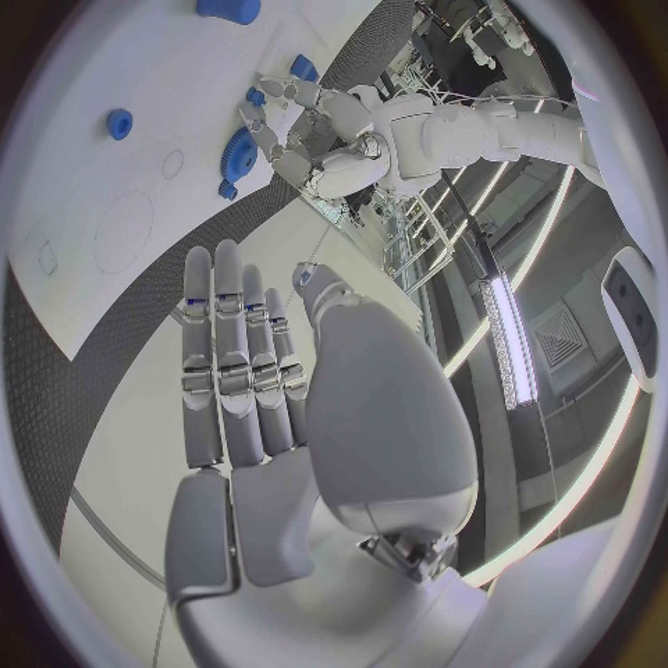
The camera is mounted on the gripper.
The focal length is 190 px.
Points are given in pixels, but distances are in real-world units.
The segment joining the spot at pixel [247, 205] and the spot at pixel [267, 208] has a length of 14.0 centimetres.
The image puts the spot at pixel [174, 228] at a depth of 15.7 centimetres.
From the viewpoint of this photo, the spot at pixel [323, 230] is 107.1 centimetres away.
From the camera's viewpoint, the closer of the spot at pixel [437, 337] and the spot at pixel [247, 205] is the spot at pixel [247, 205].
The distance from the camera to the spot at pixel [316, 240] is 104.3 centimetres.
